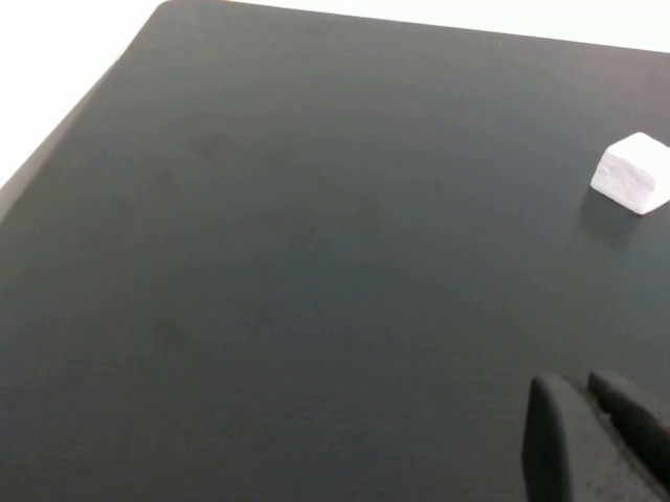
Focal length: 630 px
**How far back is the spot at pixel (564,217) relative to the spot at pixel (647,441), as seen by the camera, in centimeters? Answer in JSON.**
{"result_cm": 25.8}

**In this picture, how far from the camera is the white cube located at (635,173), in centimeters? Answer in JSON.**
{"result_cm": 35.6}

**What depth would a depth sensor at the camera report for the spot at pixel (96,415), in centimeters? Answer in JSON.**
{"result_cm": 22.3}

